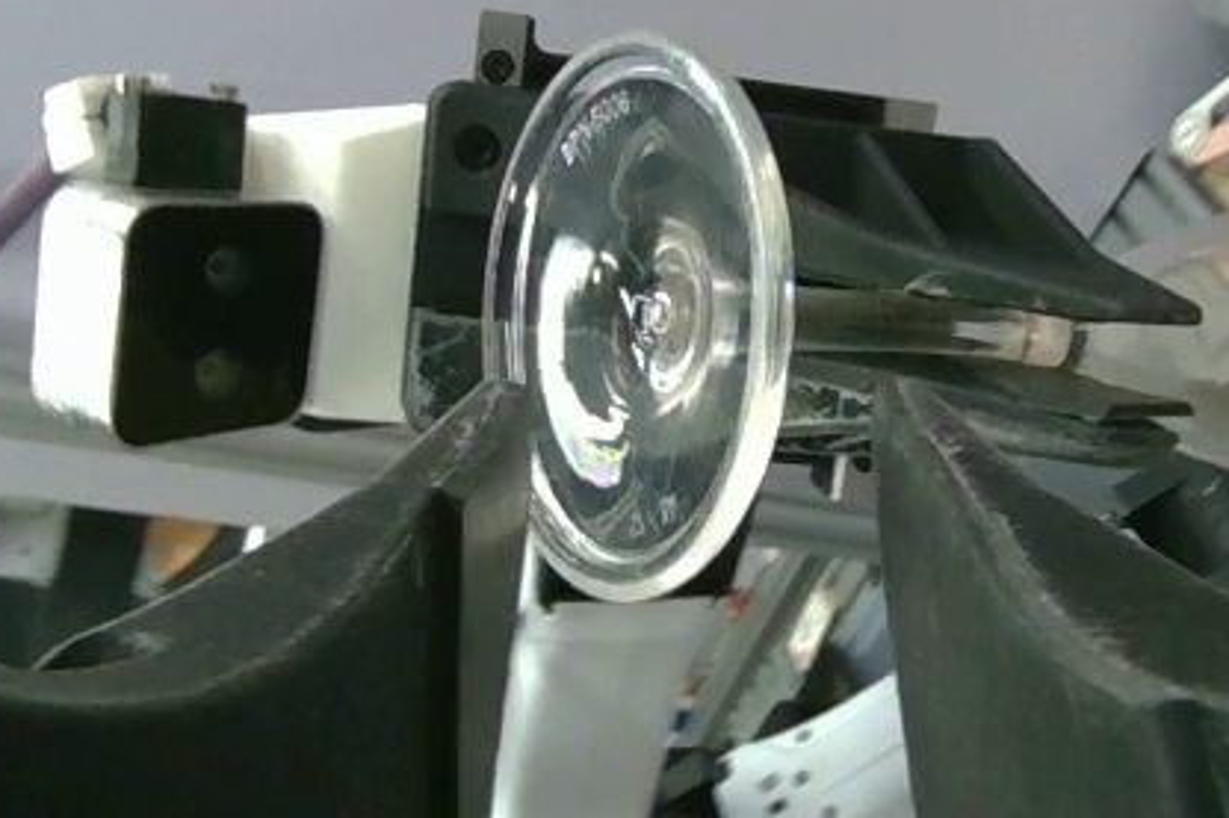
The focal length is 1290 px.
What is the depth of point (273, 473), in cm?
70.5
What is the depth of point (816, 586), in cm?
98.1
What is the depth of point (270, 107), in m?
0.613
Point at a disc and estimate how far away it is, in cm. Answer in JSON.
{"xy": [642, 258], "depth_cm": 16.8}
